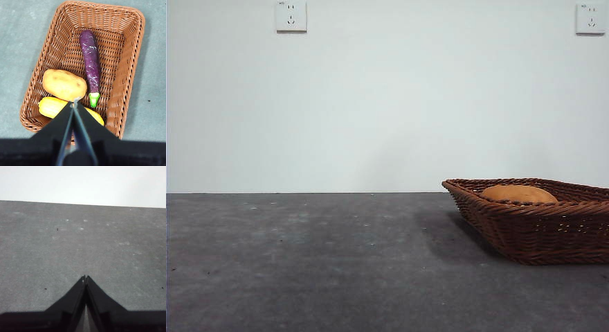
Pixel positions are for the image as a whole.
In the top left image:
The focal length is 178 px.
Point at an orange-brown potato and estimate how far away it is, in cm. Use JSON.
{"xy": [64, 84], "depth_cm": 34.2}
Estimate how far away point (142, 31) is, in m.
0.360
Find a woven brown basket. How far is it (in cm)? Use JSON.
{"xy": [128, 66], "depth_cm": 34.7}
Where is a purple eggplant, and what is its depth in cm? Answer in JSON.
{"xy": [90, 61], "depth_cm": 37.1}
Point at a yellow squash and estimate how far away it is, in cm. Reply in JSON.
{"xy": [50, 107], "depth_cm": 34.8}
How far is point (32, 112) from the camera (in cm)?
35.4
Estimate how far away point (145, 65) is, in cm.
40.2
